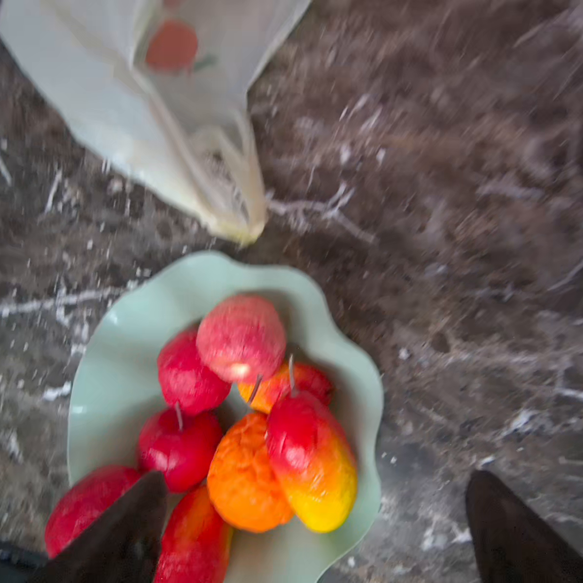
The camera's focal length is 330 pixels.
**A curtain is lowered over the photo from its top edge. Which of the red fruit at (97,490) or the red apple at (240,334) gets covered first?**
the red apple

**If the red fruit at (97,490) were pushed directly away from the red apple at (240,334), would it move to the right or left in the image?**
left

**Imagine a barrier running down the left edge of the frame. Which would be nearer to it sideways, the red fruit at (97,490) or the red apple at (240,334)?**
the red fruit

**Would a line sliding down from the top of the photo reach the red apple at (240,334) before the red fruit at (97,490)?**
yes

